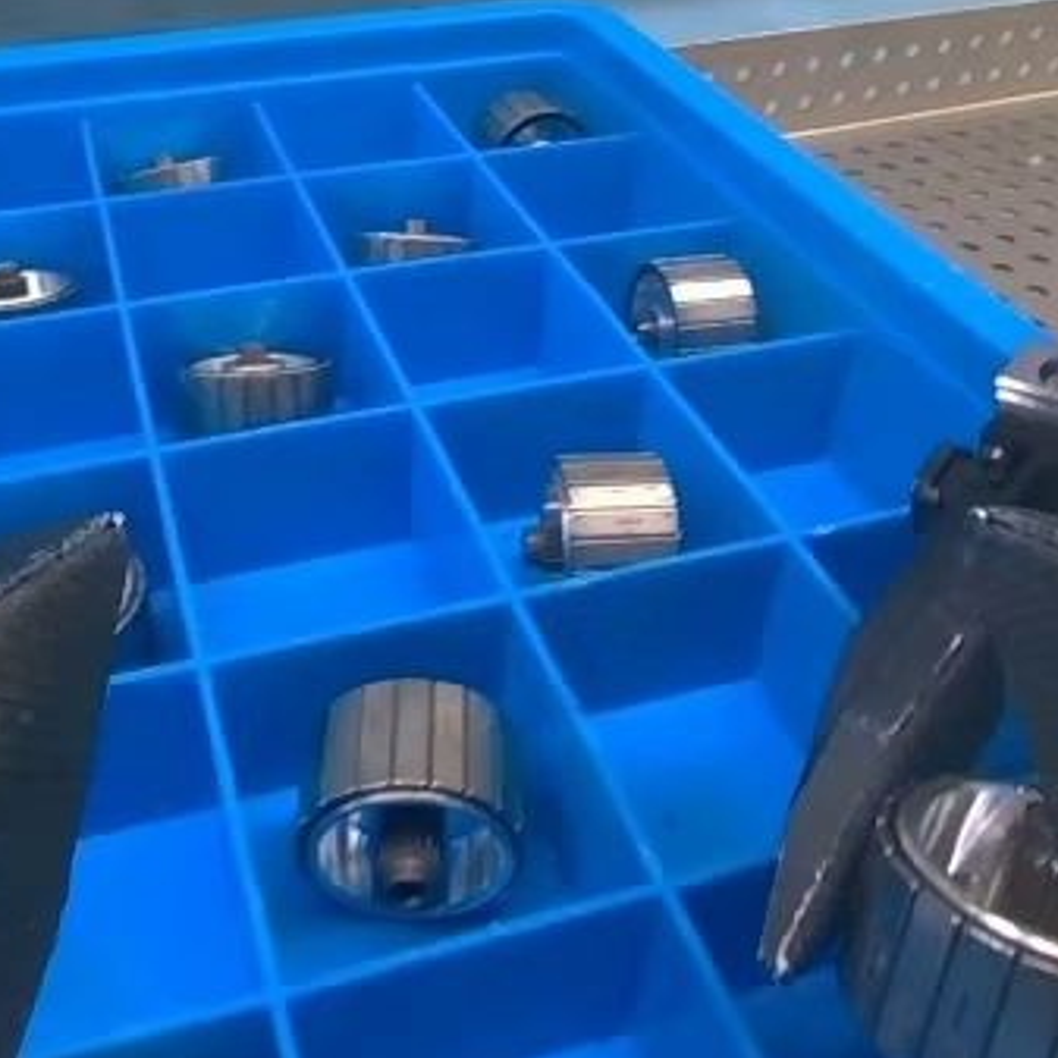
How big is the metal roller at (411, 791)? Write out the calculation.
True span ≈ 3.6 cm
Edges: (411, 679), (411, 918)
Span in pixels = 918 - 679 = 239 px
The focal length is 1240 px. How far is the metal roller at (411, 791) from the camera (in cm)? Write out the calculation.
Distance = focal length · true span / span in pixels = 1240 · 3.6 / 239 = 18.7 cm
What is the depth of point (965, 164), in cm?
43.2
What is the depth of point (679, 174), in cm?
33.6
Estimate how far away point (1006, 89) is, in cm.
47.9
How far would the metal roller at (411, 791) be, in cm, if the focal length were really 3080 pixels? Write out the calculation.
Distance = focal length · true span / span in pixels = 3080 · 3.6 / 239 = 46.4 cm
